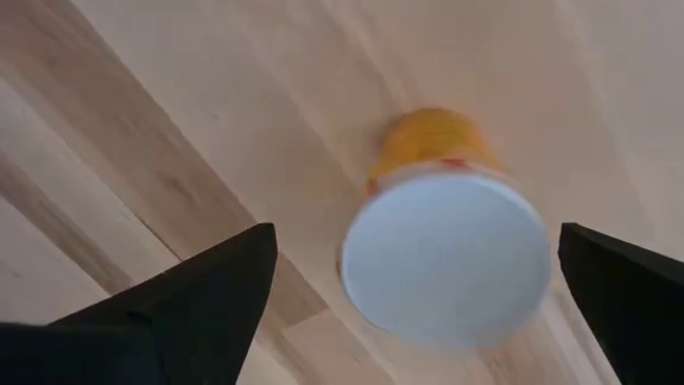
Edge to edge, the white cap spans 0.046 m.
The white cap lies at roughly 0.086 m from the camera.
